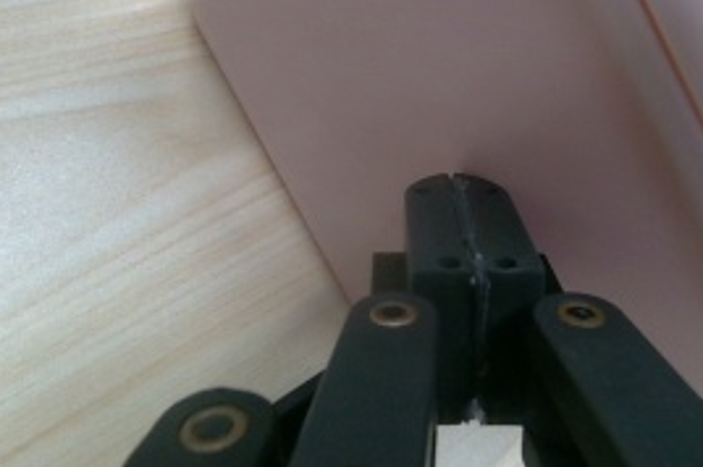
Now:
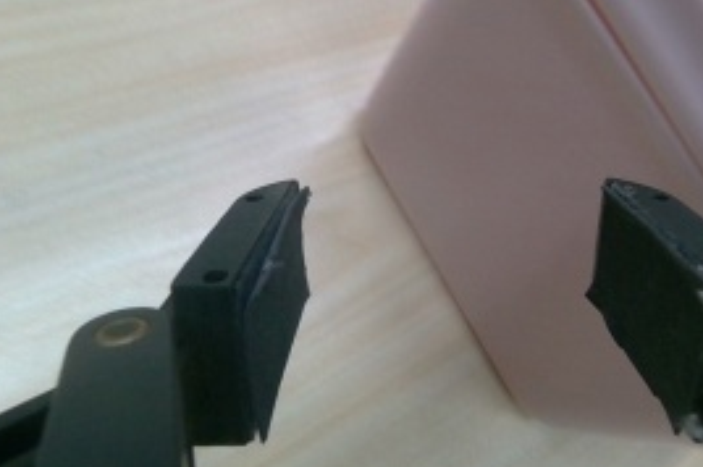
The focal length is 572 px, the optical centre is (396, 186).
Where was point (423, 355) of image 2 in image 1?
[274, 284]
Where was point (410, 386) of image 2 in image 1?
[257, 322]
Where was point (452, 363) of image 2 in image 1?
[311, 293]
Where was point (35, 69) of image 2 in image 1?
out of view
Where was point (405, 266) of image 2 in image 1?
[254, 175]
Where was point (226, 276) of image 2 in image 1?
on the gripper
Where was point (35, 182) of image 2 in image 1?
out of view
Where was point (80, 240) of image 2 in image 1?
out of view
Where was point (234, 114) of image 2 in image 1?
out of view
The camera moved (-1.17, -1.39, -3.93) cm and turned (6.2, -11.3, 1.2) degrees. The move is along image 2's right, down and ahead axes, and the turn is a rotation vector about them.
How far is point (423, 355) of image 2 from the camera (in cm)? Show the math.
Same point in image 1: (274, 284)
Lens distortion: small
Without the rotation = (274, 284) rotated by (-6.2, 11.3, -1.2) degrees = (390, 348)
Parallax in x = 390 − 423 = -33 px
Pixels from centre = 390 − 396 = -6 px
Depth = (focal length × move right − pixels from centre × move ahead) / parallax = (572 × (-1.17) − (-6) × (-3.93)) / (-33) = (-669.24 − 23.58) / (-33) = -692.82 / (-33) = 21.0 cm
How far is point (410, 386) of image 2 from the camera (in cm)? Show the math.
Same point in image 1: (257, 322)
Lens distortion: small
Without the rotation = (257, 322) rotated by (-6.2, 11.3, -1.2) degrees = (374, 387)
Parallax in x = 374 − 410 = -36 px
Pixels from centre = 374 − 396 = -22 px
Depth = (focal length × move right − pixels from centre × move ahead) / parallax = (572 × (-1.17) − (-22) × (-3.93)) / (-36) = (-669.24 − 86.46) / (-36) = -755.7 / (-36) = 21.0 cm
